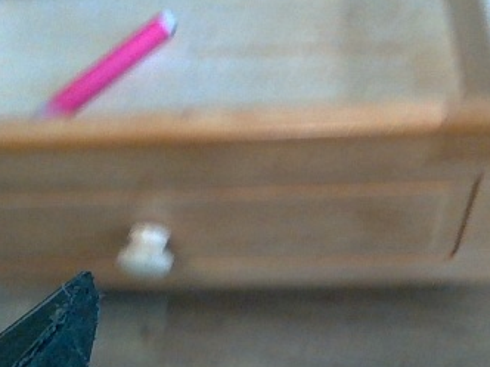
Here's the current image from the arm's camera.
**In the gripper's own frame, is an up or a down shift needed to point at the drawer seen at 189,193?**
Down

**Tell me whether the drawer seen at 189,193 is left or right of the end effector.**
Left

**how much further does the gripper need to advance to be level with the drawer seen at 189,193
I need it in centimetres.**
12.9cm

